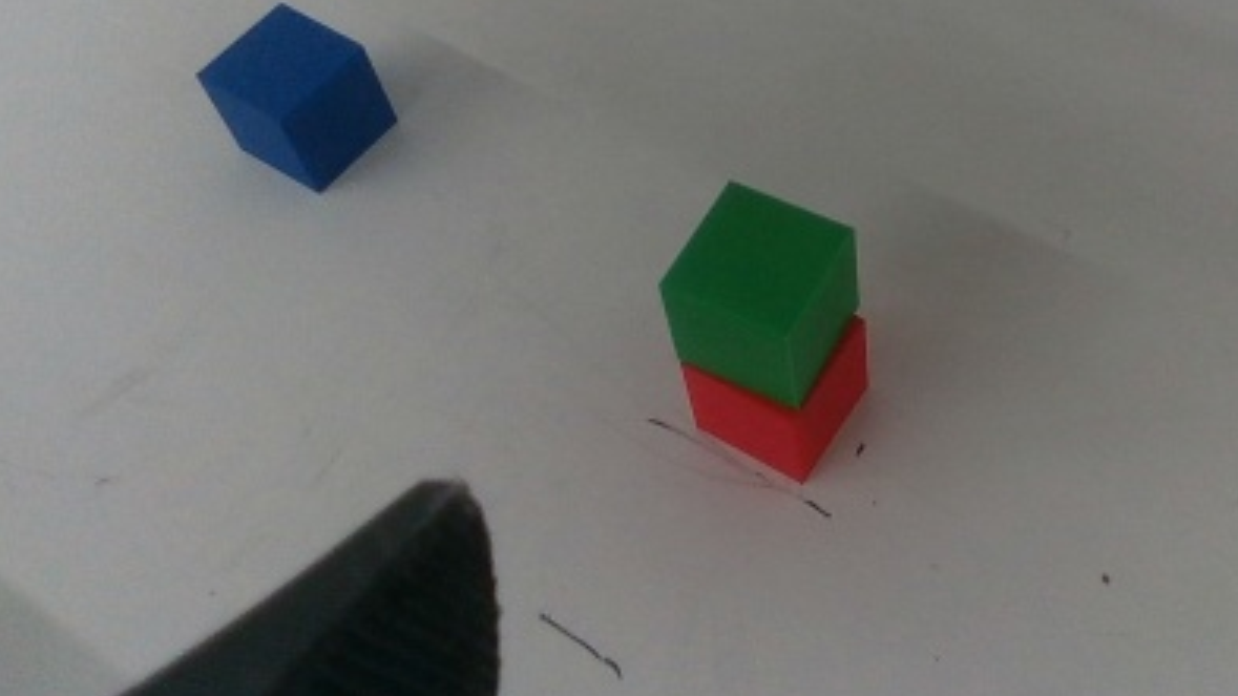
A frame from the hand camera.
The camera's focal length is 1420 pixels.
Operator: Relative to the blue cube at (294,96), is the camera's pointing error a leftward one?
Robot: no
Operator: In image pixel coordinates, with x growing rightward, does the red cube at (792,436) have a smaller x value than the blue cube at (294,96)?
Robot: no
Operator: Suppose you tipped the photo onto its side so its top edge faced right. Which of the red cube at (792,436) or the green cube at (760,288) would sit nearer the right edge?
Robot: the green cube
